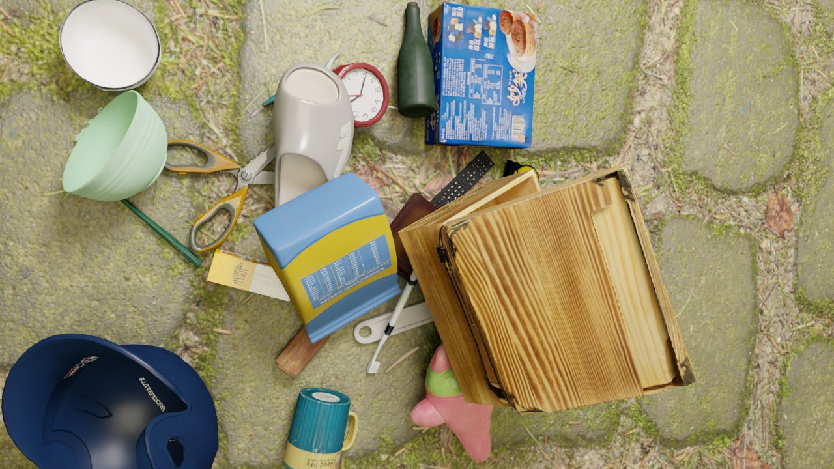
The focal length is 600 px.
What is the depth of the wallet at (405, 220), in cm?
90.1
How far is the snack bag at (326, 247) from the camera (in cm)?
82.0
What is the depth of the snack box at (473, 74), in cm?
92.1
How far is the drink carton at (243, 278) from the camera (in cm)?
85.5
